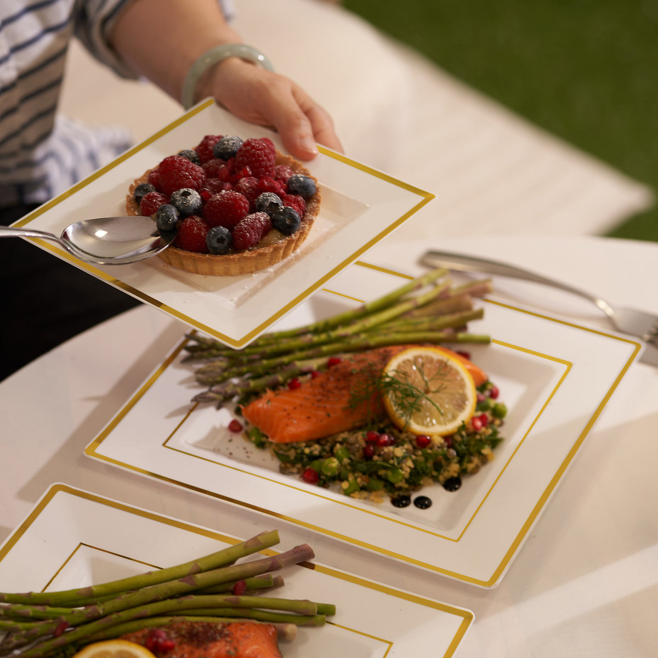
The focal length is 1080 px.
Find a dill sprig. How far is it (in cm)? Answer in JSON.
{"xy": [400, 389], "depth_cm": 59.7}
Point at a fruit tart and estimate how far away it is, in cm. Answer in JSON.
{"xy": [228, 204], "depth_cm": 55.0}
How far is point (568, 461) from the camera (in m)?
0.579
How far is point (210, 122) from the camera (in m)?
0.623
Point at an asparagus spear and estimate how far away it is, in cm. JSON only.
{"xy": [336, 349], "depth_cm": 64.2}
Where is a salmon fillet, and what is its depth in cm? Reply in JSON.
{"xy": [331, 398], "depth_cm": 61.1}
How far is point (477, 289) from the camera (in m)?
0.677
